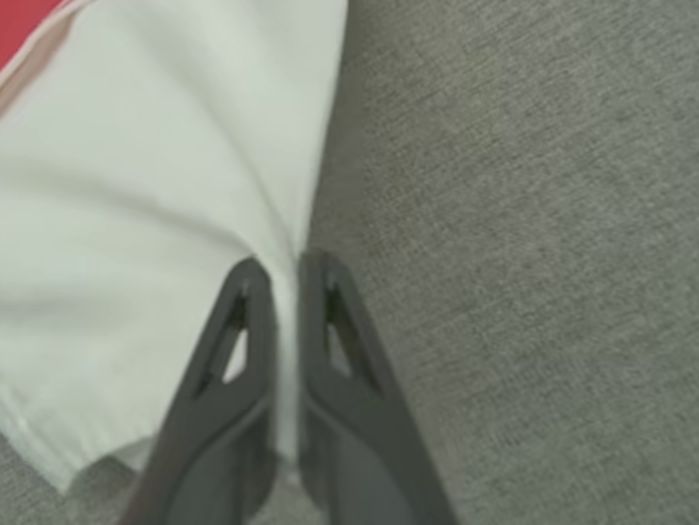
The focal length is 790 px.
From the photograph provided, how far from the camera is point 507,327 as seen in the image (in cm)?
16.1

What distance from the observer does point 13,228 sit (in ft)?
0.583

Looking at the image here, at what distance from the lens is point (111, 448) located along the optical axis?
16.2cm

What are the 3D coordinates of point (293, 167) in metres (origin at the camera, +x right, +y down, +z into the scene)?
(-0.011, -0.018, 0.152)

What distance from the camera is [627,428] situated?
0.152 meters

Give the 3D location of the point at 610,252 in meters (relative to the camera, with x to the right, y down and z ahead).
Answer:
(0.050, -0.002, 0.159)

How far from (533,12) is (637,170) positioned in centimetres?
4.3

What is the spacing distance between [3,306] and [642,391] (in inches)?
5.28

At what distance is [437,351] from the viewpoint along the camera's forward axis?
0.538 feet

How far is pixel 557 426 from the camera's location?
6.11 inches

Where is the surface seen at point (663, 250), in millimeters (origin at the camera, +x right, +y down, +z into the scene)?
(58, -2, 156)

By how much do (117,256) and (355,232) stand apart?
52 millimetres

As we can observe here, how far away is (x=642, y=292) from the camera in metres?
0.155

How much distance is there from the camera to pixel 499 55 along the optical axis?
17.6 cm

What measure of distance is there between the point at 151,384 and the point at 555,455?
0.259 ft

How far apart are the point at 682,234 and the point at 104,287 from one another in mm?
115

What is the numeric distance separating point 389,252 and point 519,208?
0.092ft

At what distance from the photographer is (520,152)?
0.552 feet
